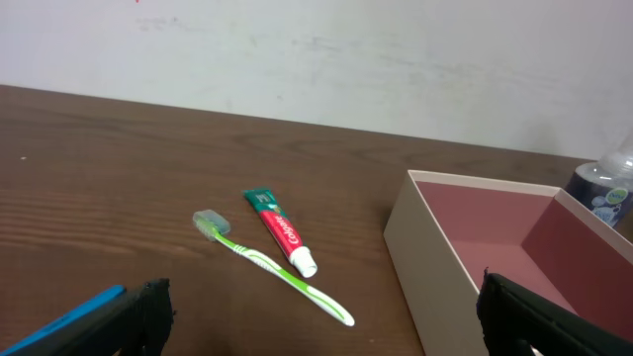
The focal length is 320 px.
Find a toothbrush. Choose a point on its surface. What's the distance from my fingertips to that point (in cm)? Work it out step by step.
Where the fingertips would meet: pixel (315, 292), depth: about 9.5 cm
Toothbrush: pixel (212, 223), depth: about 32.5 cm
Forward = object depth - fingertip depth = 32.5 - 9.5 = 23.0 cm
Right of the fingertips: about -10.7 cm
Down from the fingertips: about 1.2 cm
Total distance = sqrt(forward^2 + right^2 + down^2) = sqrt(23.0^2 + (-10.7)^2 + 1.2^2) = 25.4 cm
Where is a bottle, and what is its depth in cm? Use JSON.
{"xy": [600, 182], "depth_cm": 39.1}
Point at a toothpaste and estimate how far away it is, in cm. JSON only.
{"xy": [260, 198], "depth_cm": 37.6}
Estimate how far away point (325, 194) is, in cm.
42.9
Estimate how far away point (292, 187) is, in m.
0.429
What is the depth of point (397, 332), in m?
0.274
